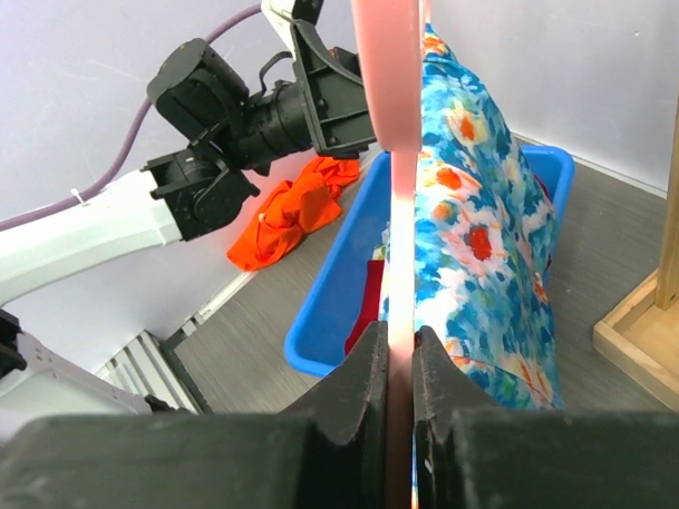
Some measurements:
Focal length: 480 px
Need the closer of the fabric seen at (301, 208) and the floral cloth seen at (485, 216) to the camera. The floral cloth.
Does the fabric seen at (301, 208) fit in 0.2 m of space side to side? Yes.
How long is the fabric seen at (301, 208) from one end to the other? About 31.4 cm.
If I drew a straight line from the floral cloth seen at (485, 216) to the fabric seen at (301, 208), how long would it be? About 64.6 cm.
